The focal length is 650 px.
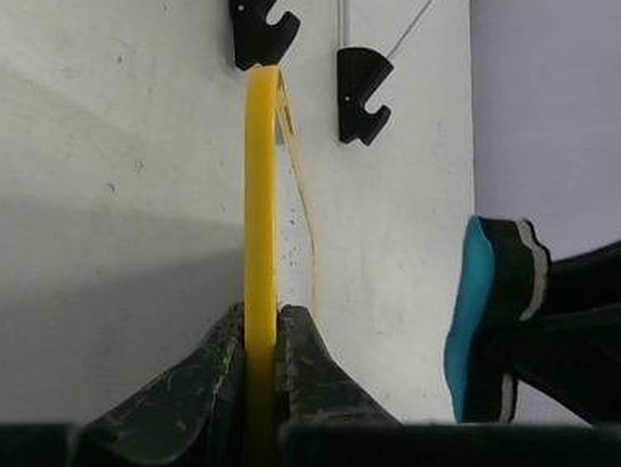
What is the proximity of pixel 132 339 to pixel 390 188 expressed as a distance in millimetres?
345

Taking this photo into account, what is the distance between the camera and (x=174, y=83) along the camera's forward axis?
0.306 meters

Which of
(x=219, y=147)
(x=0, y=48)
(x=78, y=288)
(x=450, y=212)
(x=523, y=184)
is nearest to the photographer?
(x=0, y=48)

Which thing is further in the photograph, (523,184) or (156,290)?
(523,184)

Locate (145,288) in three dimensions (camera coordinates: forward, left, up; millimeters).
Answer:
(278, 72, -24)

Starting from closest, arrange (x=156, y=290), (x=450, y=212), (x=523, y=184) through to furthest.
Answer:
(x=156, y=290), (x=450, y=212), (x=523, y=184)

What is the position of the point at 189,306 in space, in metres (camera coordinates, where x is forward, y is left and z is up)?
(0.305, 0.057, -0.035)

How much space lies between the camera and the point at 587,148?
2.856 feet

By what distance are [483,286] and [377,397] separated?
13.34 inches

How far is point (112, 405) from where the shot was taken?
0.837 ft

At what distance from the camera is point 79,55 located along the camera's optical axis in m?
0.253

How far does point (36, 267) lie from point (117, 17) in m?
0.115

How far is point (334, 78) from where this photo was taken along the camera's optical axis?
18.77 inches

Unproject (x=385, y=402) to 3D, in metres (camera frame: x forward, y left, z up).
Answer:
(0.526, -0.061, -0.138)

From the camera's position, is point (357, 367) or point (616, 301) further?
point (357, 367)

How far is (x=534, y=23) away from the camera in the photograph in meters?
0.939

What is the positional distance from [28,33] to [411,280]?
439 mm

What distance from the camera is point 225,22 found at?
350 millimetres

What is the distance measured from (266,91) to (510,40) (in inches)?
35.86

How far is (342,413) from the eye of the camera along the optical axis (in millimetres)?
83

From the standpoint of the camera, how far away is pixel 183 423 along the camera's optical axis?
0.079m

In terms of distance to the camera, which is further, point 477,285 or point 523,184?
point 523,184

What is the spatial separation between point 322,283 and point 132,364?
190 millimetres
